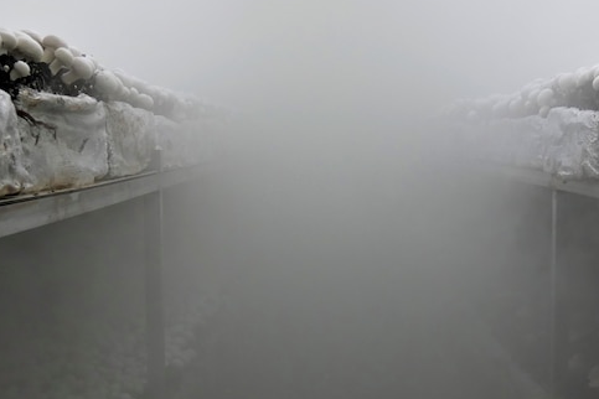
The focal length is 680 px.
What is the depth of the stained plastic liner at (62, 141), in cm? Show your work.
Opposite edges: (33, 90), (33, 193)
True size ≈ 25.7 cm
Size in the image = 193 − 90 = 103 px
Depth = focal length × true size / size in the image = 680 × 25.7 / 103 = 169.7 cm
